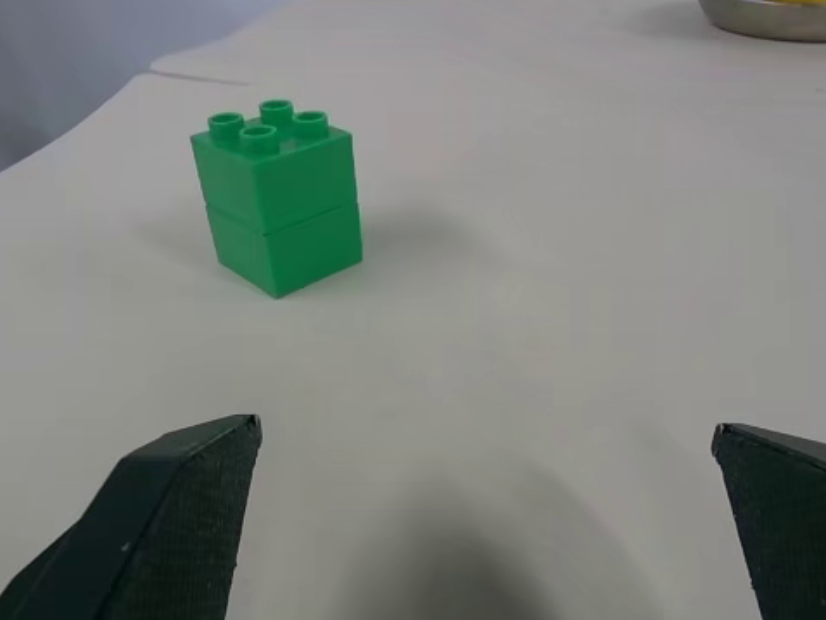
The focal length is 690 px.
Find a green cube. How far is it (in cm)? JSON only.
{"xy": [275, 199], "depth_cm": 19.9}
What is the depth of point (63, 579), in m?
0.060
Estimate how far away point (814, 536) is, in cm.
7.7
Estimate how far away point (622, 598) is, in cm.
12.6
